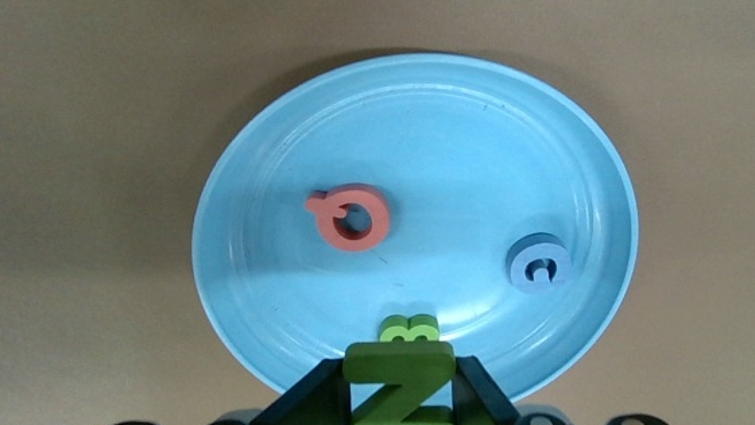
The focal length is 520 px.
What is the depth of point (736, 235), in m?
0.273
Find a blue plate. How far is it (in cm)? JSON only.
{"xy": [483, 159], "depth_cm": 23.6}
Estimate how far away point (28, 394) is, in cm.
27.6
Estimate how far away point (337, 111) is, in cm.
21.0
